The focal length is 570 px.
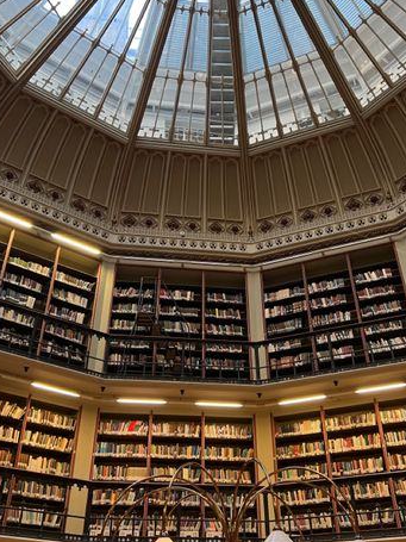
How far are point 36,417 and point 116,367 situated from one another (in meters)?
1.45

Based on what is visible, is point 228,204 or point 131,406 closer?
point 131,406

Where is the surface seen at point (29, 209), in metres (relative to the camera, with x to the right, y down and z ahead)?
(-2.69, -0.96, 8.87)

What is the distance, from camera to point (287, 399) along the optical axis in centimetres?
816

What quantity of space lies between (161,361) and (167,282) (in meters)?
1.62

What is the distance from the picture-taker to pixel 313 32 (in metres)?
8.78

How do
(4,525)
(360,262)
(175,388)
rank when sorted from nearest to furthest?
(4,525), (175,388), (360,262)

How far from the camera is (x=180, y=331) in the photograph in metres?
9.17

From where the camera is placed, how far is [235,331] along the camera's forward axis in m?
9.33

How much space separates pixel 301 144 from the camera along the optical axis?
980cm

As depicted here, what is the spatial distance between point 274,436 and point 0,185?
5.50 metres

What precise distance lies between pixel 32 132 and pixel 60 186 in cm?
95

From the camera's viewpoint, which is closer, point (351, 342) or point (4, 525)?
point (4, 525)

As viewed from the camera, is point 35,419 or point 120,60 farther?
point 120,60

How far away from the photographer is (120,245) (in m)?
9.58

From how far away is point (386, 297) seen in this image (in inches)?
341

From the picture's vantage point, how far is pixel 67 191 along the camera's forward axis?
9463mm

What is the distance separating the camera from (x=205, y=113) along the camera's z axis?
9.86 meters

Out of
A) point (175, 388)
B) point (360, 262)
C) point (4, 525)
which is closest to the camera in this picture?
point (4, 525)

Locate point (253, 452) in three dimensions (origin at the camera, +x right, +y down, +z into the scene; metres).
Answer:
(0.69, 2.49, 8.04)

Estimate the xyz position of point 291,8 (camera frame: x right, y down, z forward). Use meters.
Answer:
(1.39, -4.14, 8.78)

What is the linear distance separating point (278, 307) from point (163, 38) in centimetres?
473

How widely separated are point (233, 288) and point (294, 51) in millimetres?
4081
